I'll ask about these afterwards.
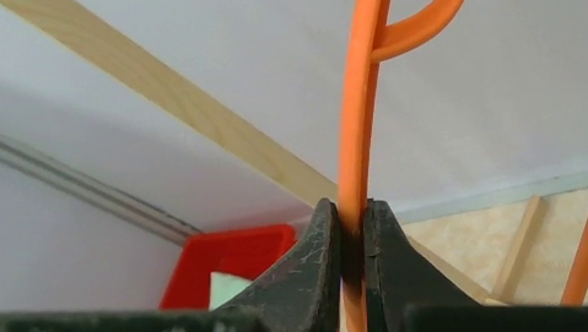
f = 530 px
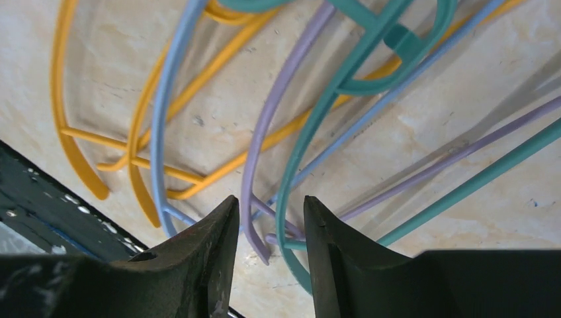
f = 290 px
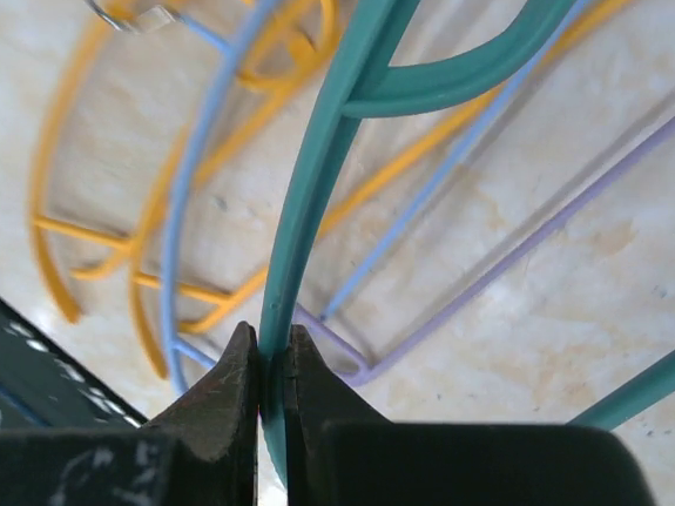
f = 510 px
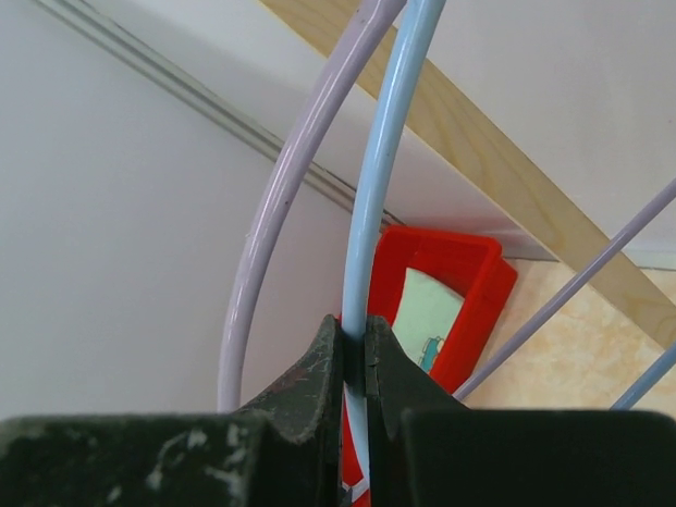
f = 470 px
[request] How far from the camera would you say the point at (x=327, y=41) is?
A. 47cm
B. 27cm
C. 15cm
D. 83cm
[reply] C.
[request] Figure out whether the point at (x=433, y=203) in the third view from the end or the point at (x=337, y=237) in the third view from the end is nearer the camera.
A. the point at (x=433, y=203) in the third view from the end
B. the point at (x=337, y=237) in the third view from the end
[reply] B.
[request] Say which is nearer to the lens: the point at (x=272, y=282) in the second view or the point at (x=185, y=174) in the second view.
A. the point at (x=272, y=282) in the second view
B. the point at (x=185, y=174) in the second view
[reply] B.
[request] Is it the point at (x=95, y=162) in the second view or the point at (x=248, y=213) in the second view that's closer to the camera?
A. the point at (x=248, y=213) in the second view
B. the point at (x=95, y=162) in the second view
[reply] A.
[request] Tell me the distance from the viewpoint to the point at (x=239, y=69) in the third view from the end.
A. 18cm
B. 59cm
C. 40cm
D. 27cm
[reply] A.
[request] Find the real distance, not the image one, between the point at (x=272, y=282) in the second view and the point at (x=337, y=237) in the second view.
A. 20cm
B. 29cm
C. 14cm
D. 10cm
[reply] A.
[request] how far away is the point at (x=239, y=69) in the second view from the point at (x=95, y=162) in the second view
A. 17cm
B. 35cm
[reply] A.
